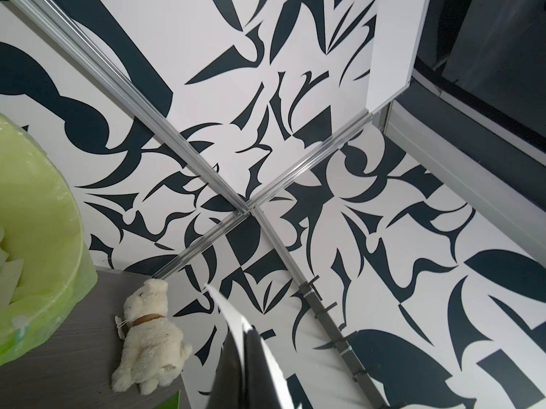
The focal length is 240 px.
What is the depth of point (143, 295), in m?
0.65
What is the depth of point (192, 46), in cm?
42.4
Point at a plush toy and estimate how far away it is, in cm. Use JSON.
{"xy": [155, 353], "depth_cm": 55.1}
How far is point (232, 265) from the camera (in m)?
0.86
